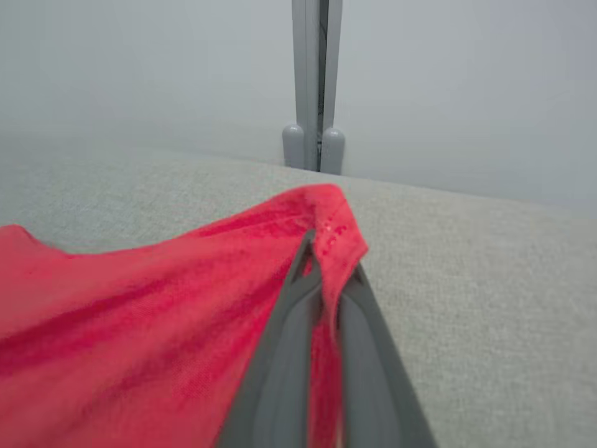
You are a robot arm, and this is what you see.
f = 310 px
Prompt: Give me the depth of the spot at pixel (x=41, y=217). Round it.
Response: 0.22 metres

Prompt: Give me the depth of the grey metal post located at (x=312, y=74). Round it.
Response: 0.46 metres

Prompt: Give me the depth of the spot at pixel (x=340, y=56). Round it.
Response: 0.43 metres

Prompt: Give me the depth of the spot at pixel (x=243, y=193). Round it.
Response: 0.25 metres

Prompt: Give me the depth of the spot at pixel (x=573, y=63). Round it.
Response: 0.34 metres

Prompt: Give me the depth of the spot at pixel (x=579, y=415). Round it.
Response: 0.13 metres

